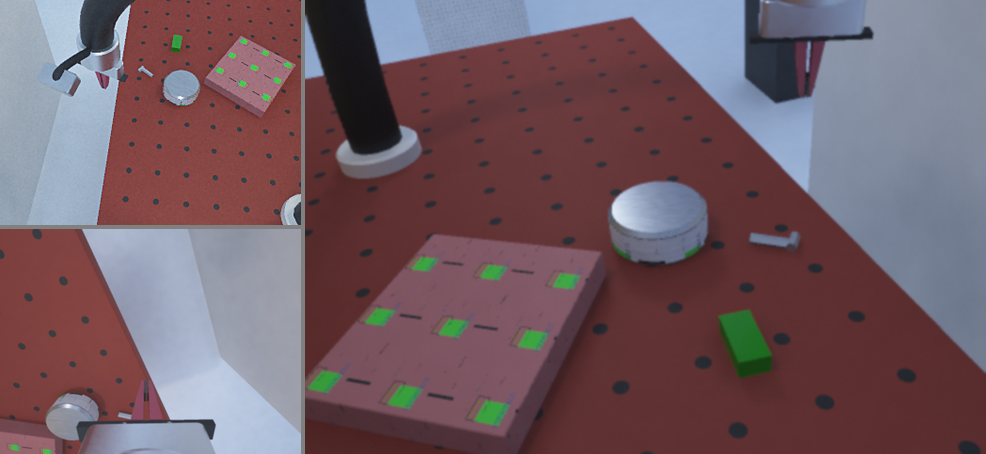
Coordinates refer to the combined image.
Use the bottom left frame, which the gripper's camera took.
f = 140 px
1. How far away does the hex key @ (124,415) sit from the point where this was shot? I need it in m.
about 0.275 m
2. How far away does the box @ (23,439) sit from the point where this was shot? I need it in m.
about 0.270 m
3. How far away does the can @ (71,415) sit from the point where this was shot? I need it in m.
about 0.236 m
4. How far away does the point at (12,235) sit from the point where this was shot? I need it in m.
about 0.175 m
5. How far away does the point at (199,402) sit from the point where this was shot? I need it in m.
about 1.148 m
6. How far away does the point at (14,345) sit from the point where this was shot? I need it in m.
about 0.229 m
